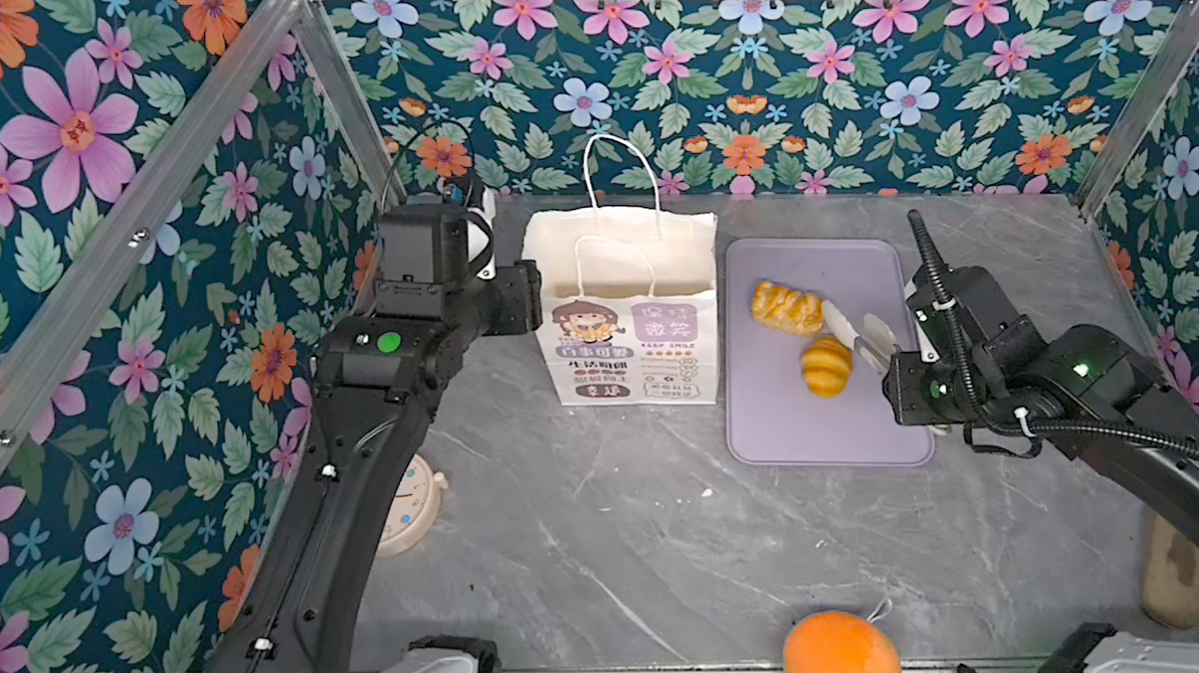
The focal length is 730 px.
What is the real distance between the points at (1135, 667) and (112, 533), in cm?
94.0
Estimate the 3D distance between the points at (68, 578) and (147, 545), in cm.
9.6
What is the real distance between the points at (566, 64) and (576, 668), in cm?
79.2
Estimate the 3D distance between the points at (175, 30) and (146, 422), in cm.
41.5
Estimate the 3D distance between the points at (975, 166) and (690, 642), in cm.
85.5
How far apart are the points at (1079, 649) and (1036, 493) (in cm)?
26.2
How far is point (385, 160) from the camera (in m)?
1.20
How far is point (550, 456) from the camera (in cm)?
95.0
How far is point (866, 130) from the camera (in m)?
1.16
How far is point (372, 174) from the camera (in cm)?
120.1
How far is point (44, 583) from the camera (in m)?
0.63
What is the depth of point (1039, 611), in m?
0.83
